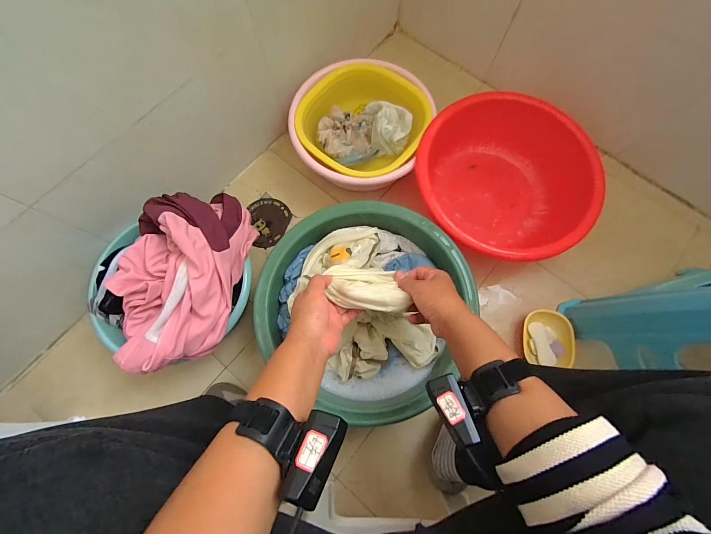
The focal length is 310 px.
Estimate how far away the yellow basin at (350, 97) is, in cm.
66.5
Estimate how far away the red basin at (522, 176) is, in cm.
67.5
